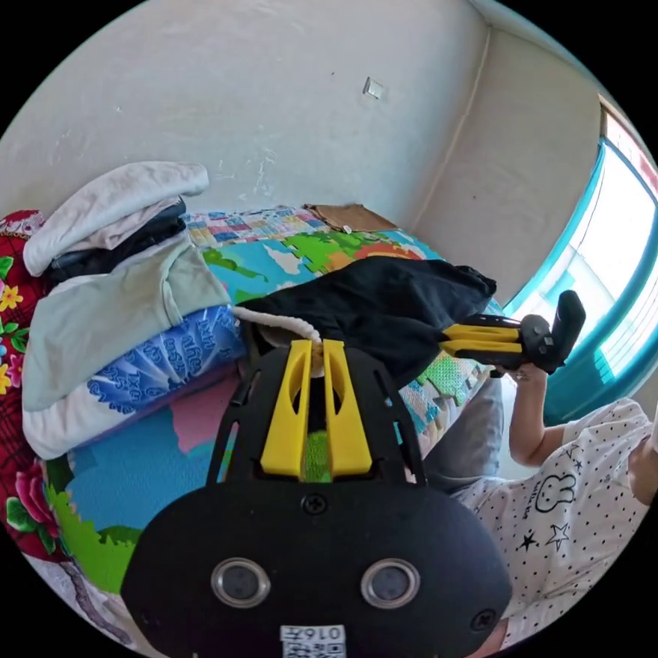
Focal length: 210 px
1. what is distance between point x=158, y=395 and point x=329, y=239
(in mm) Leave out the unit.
748
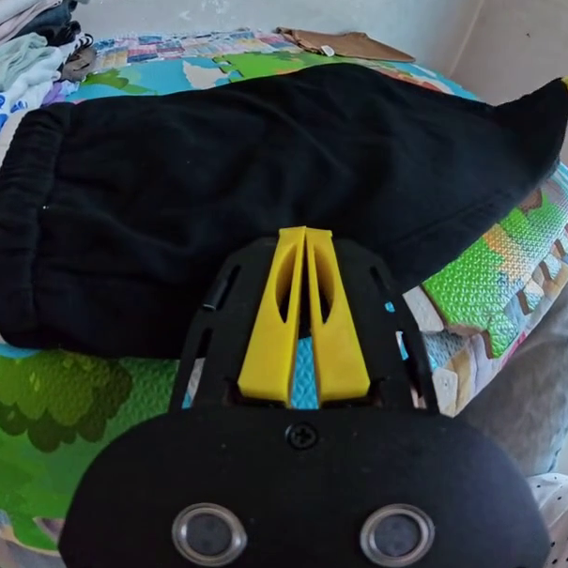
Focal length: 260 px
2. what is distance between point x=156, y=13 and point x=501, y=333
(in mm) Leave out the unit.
1083
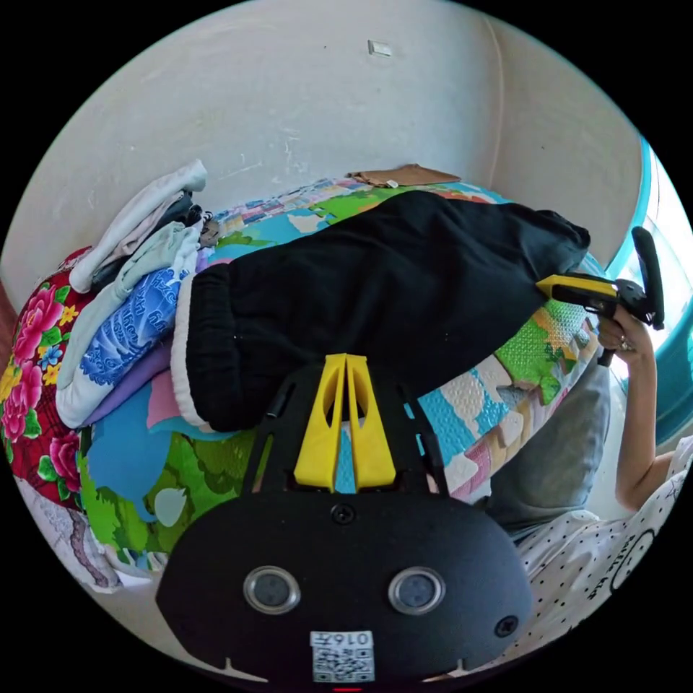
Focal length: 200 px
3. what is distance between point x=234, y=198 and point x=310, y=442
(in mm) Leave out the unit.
1001
